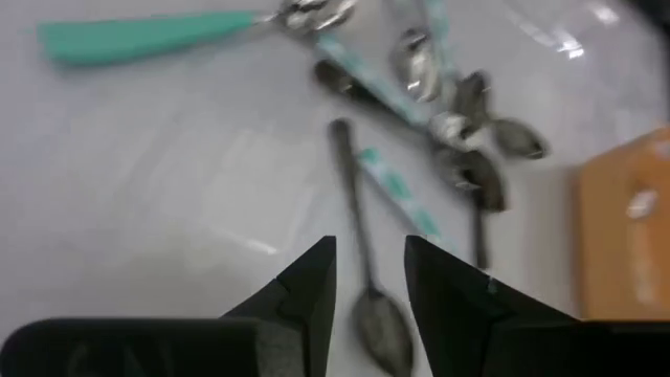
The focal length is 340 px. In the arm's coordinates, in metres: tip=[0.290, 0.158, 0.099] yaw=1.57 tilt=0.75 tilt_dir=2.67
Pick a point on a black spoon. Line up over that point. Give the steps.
Black spoon: at (380, 320)
Going straight down, the gripper lands at: (287, 267)
Gap right in the image ≈ 0.055 m
Gap up in the image ≈ -0.030 m
Image right, in the arm's axes = (cos(yaw), sin(yaw)) = (cos(1.57), sin(1.57)) = (0.001, 1.000)
Image up, in the arm's axes = (-sin(yaw), cos(yaw)) = (-1.000, 0.001)
Move = gap right × image right + gap up × image up = 0.055 × (0.001, 1.000) + (-0.030) × (-1.000, 0.001) = (0.030, 0.055) m
New position = tip + move = (0.290, 0.158) + (0.030, 0.055) = (0.320, 0.213) m
Length of the move = √(0.030² + 0.055²) = 0.063 m
Already lined up (within 0.02 m)? 0.063 ≥ 0.02, so no
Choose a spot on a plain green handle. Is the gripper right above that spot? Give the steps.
Plain green handle: at (101, 42)
Going straight down, the gripper lands at: (287, 267)
Gap right in the image ≈ -0.109 m
Gap up in the image ≈ 0.106 m
Image right, in the arm's axes = (cos(yaw), sin(yaw)) = (cos(1.57), sin(1.57)) = (0.001, 1.000)
Image up, in the arm's axes = (-sin(yaw), cos(yaw)) = (-1.000, 0.001)
Move = gap right × image right + gap up × image up = -0.109 × (0.001, 1.000) + 0.106 × (-1.000, 0.001) = (-0.106, -0.109) m
New position = tip + move = (0.290, 0.158) + (-0.106, -0.109) = (0.184, 0.049) m
Length of the move = √((-0.106)² + (-0.109)²) = 0.152 m
Lined up (within 0.02 m)? 0.152 ≥ 0.02, so no
